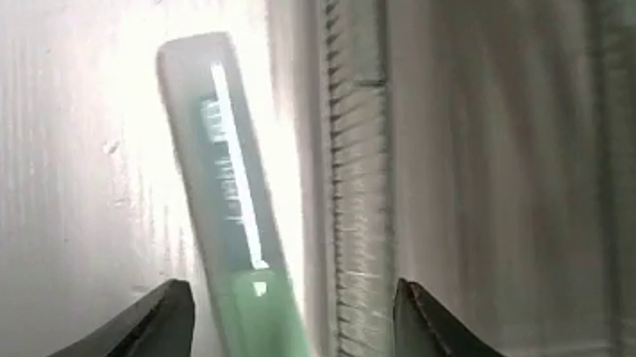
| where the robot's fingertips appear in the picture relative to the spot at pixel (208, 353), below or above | Above. |
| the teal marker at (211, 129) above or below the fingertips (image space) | Above. |
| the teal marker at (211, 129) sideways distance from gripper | Left by 0.029 metres. |
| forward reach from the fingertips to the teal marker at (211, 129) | 0.082 metres. |
